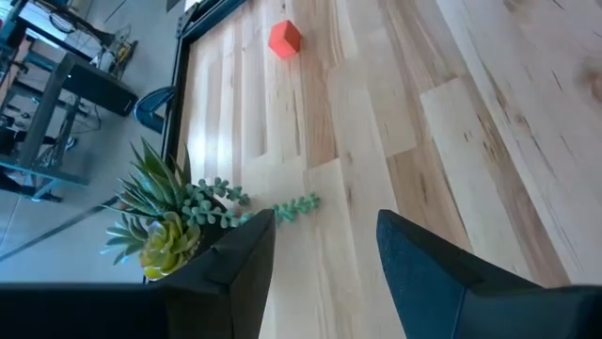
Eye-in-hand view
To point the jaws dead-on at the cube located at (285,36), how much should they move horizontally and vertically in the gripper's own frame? 3.4 centimeters left; 8.6 centimeters up
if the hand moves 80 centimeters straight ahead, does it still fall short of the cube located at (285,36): no
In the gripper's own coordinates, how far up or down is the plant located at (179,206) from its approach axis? 8.1 centimeters down
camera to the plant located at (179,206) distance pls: 30.4 centimeters
